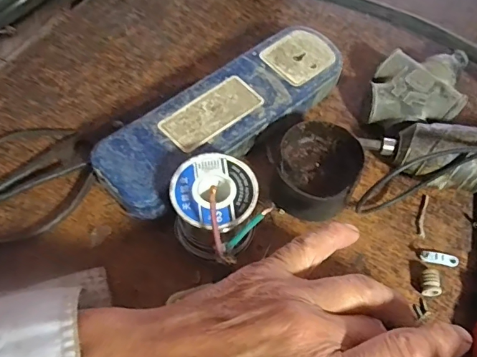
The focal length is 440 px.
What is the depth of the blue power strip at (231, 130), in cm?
32.2
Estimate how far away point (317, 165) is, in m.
0.286
